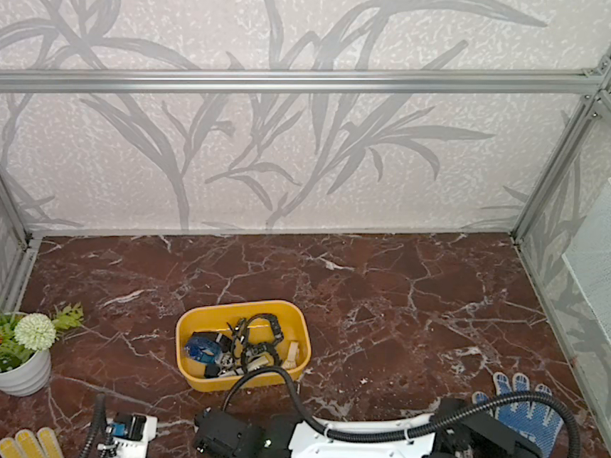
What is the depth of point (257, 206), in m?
1.219
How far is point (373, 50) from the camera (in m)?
0.939
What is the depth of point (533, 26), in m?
0.909
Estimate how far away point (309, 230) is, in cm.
125.9
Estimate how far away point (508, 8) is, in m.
0.886
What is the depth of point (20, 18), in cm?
89.1
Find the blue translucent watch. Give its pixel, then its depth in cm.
(205, 347), 97.4 cm
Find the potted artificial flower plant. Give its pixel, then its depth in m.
(12, 355), 0.901 m
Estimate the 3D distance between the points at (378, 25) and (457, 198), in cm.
47.4
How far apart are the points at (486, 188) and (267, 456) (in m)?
0.871
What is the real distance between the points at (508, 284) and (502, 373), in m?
0.238
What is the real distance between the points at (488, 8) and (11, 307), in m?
1.084
